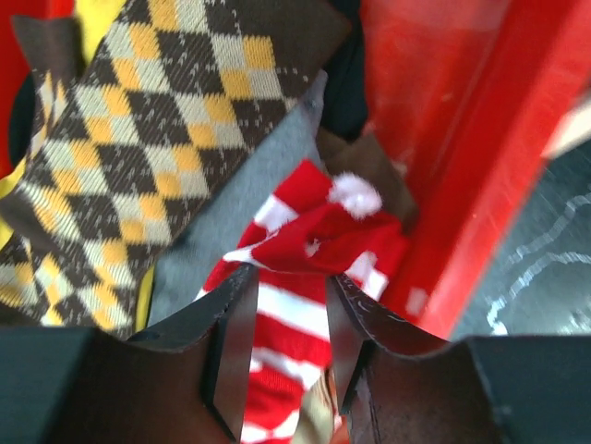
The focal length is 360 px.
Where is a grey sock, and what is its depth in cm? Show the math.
Pixel: (232, 185)
Endpoints: (150, 313), (321, 116)
Apparent size = √((321 − 150)² + (313 − 116)²) = 261 px
Physical size ≈ 13.5 cm
Distance from the camera = focal length × physical size ÷ apparent size = 360 × 13.5 ÷ 261 = 18.6 cm
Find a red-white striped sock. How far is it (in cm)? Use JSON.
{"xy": [287, 315], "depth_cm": 16.7}
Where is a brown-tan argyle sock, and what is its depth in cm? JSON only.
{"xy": [158, 111], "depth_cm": 15.6}
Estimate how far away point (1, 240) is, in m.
0.227
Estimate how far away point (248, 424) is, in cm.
18.6
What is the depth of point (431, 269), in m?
0.141
